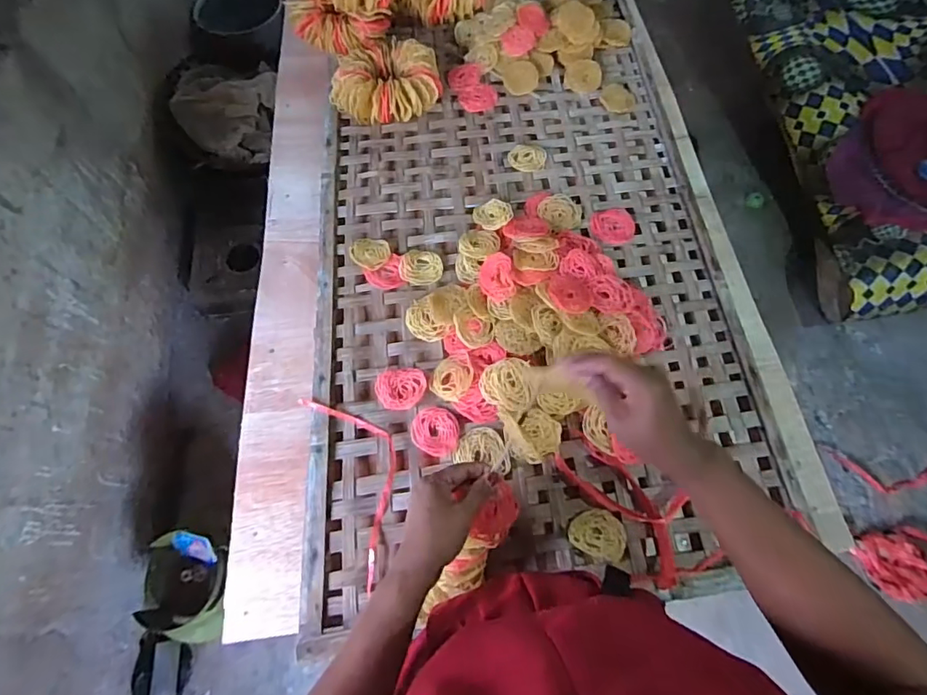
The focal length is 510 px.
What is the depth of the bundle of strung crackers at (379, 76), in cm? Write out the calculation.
Edges: (330, 85), (442, 85)
Actual size ≈ 20.7 cm
Size in pixels = 442 − 330 = 112 px
Distance from the camera = focal length × actual size / size in pixels = 510 × 20.7 / 112 = 94.3 cm
